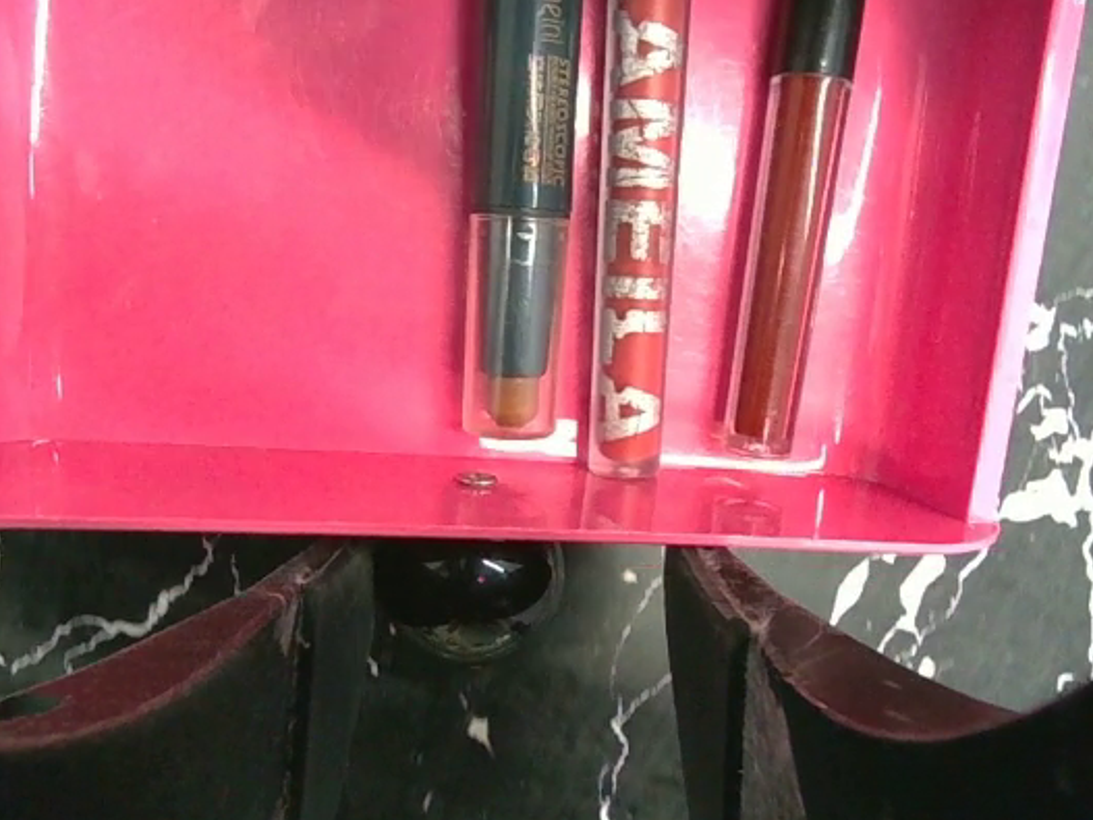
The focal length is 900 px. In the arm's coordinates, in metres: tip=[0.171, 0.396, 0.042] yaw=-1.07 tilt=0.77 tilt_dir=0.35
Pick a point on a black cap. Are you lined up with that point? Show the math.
Black cap: pixel (822, 11)
Where the gripper would land if lowered straight down: (516, 547)
Gap right in the picture: about 0.053 m
Gap up in the picture: about 0.088 m
Picture right, in the arm's axes = (cos(yaw), sin(yaw)) = (cos(-1.07), sin(-1.07)) = (0.480, -0.877)
Picture up, in the arm's axes = (-sin(yaw), cos(yaw)) = (0.877, 0.480)
Move = gap right * picture right + gap up * picture up = 0.053 * (0.480, -0.877) + 0.088 * (0.877, 0.480) = (0.103, -0.004) m
Target = tip + move = (0.171, 0.396) + (0.103, -0.004) = (0.274, 0.392) m
Length of the move = sqrt(0.103^2 + (-0.004)^2) = 0.103 m
Lined up (within 0.02 m)? 0.103 >= 0.02, so no
